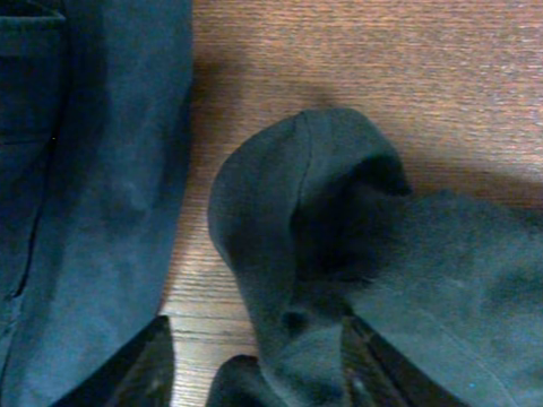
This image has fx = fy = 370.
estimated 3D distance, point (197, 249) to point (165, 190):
39 millimetres
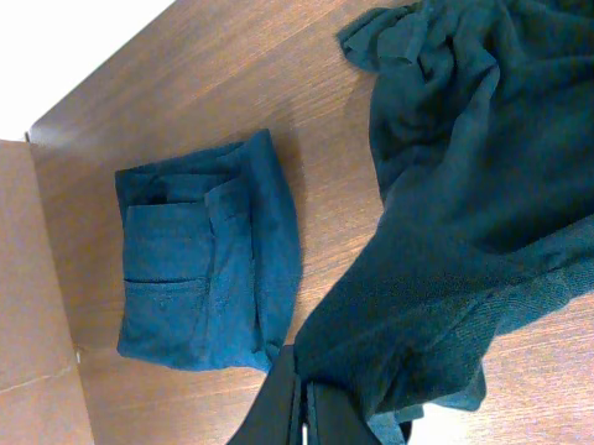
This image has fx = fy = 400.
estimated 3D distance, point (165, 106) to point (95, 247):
256 millimetres
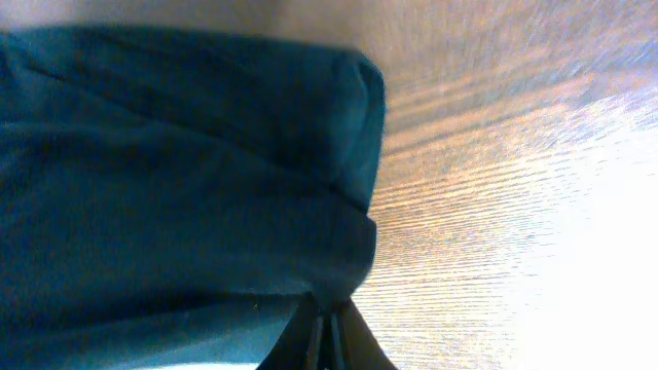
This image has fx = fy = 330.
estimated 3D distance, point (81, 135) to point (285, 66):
153 millimetres
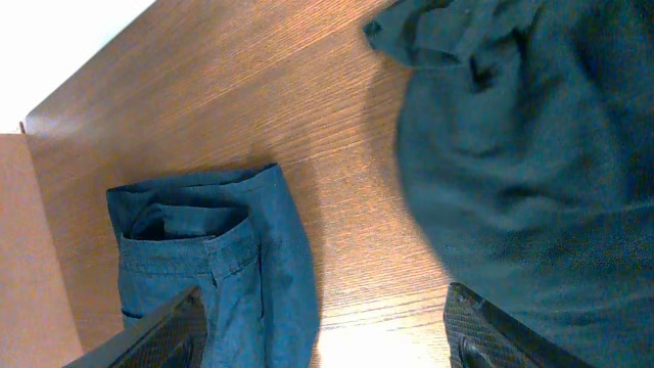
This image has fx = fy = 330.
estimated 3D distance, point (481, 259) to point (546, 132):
104 millimetres
